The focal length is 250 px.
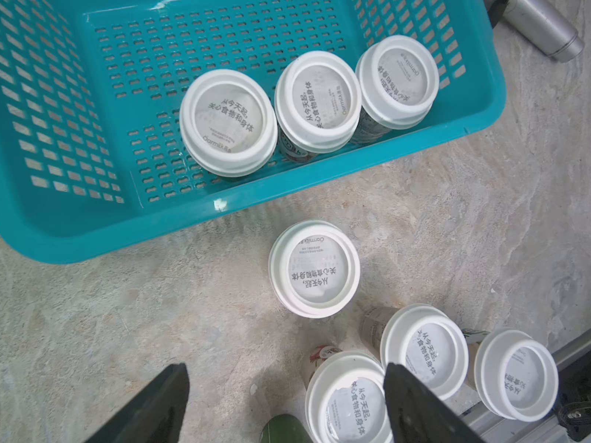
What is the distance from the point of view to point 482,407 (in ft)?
0.931

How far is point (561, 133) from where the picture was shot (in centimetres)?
35.4

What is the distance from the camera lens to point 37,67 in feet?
0.557

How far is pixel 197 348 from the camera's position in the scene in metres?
0.225

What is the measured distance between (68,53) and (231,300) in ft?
0.794

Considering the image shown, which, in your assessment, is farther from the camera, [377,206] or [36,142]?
[377,206]

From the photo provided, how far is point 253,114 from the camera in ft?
0.624

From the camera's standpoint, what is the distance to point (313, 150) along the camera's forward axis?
20.1 cm

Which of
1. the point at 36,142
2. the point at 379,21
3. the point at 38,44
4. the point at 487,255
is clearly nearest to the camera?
the point at 36,142

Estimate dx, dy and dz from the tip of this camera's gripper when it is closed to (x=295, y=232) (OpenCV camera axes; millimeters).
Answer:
(2, -46, 89)

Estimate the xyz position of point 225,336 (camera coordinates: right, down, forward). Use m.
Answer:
(-0.067, 0.103, 0.231)

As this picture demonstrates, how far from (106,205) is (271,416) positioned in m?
0.230

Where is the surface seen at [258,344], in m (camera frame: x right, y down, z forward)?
(-0.037, 0.112, 0.237)

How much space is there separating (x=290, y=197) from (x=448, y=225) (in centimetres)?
19.3

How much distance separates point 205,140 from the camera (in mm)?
181

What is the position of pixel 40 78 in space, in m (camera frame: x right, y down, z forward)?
(-0.175, -0.092, 0.168)

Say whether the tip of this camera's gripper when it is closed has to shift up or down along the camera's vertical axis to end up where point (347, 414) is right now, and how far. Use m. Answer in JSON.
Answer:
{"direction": "down", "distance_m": 0.073}

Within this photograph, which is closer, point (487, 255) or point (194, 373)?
point (194, 373)

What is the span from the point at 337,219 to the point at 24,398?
0.313 meters

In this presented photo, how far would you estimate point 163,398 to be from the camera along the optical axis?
7.4cm

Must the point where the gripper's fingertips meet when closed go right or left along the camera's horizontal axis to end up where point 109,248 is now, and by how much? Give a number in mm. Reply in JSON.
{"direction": "left", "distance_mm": 98}

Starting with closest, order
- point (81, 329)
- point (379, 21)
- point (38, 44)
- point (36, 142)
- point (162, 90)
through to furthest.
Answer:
point (36, 142)
point (38, 44)
point (81, 329)
point (162, 90)
point (379, 21)

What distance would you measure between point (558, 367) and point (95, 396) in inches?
19.94

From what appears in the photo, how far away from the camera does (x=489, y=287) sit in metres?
0.302

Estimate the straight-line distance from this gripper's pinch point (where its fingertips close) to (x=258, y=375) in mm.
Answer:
167

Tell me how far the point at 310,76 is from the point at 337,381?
21.4cm

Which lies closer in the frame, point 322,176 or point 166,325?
point 322,176
